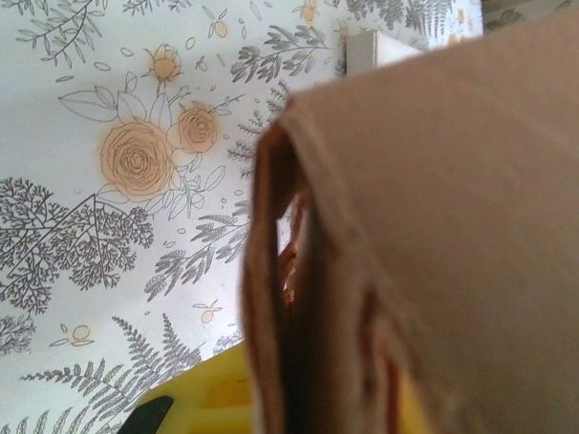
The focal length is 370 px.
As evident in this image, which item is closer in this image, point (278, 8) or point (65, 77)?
point (65, 77)

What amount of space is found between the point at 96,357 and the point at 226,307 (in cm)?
8.2

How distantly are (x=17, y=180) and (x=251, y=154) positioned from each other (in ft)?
0.438

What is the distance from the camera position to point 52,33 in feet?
0.541

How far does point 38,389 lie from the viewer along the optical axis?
0.557ft

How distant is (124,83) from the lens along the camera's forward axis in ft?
0.621

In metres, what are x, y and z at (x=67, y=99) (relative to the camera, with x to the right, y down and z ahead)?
(-0.102, -0.054, 0.171)

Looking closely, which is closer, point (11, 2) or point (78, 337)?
point (11, 2)

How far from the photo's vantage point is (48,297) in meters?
0.170

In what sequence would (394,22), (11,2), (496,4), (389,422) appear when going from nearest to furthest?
1. (389,422)
2. (11,2)
3. (394,22)
4. (496,4)

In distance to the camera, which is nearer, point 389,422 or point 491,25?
point 389,422

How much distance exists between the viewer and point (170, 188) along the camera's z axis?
8.33 inches

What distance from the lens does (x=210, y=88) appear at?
0.226 metres

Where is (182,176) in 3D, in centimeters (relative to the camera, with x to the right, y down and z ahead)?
(-6.2, -2.3, 21.6)

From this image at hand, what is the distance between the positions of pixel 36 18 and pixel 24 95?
3.4 centimetres

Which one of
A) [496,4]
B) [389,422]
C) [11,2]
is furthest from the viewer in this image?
[496,4]

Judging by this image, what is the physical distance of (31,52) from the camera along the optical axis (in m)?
0.160

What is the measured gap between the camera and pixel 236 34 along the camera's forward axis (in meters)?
0.238

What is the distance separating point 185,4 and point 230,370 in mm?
210

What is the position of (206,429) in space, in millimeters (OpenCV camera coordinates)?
(-13, 34, 59)

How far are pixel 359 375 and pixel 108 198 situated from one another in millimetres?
161

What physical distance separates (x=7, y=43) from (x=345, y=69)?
0.244 metres

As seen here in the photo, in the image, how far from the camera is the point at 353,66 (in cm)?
31.3
